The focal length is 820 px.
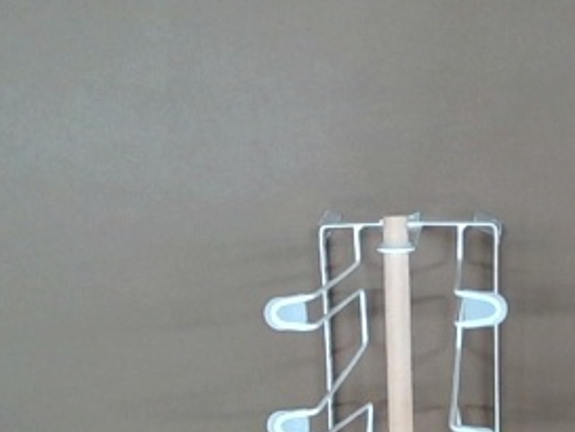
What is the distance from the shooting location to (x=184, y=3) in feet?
2.064

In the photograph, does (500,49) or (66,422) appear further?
(66,422)

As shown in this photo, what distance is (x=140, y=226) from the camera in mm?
645

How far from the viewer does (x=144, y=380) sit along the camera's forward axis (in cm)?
65.2

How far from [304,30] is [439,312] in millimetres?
228

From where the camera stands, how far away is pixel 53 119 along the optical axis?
2.143 ft

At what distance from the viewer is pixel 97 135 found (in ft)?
2.124

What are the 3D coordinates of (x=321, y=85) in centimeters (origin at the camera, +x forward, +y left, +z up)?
(61.3, -2.6, 9.4)

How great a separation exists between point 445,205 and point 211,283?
0.186m

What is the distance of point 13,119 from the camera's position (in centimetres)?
65.9

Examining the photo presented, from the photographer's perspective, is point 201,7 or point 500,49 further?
point 201,7

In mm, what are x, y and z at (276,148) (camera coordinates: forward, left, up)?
(622, 6, 49)

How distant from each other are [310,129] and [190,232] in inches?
4.69

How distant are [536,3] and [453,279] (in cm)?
20.8

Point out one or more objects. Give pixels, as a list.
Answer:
- holder (392, 418)

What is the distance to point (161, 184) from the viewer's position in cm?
64.0

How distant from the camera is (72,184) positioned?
2.144ft

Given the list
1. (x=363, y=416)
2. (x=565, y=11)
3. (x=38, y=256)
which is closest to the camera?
(x=565, y=11)
